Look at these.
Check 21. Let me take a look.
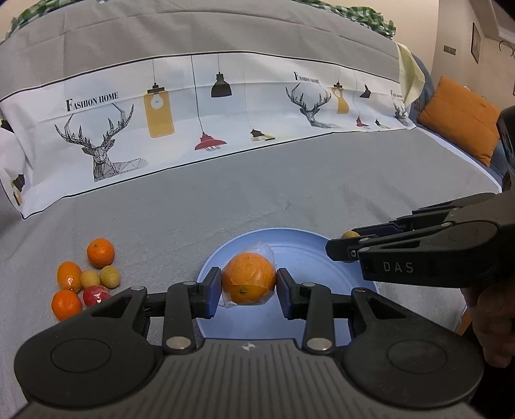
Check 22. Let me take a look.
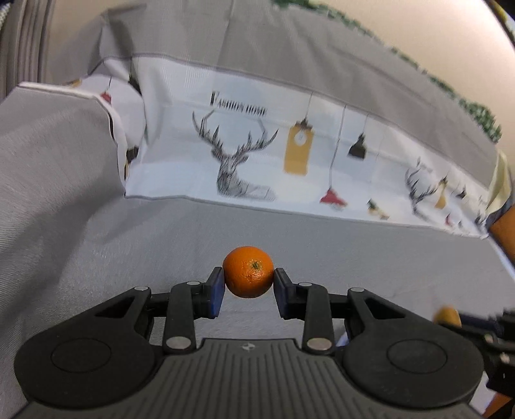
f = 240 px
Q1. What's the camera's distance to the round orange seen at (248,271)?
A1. 0.145 m.

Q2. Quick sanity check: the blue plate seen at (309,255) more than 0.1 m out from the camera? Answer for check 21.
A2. Yes.

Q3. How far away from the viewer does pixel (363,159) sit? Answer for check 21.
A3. 0.554 m.

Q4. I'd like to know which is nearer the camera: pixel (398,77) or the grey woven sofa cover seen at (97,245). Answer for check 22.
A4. The grey woven sofa cover seen at (97,245).

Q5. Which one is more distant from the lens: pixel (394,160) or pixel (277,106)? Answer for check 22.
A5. Pixel (394,160).

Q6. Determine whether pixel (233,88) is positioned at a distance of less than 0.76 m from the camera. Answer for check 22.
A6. Yes.

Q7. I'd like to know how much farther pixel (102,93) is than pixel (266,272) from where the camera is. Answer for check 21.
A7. 0.269 m.

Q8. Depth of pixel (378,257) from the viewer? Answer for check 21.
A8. 0.120 m.

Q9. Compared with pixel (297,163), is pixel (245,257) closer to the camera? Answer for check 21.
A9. Yes.

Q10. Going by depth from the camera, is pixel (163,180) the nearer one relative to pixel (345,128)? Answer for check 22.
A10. Yes.

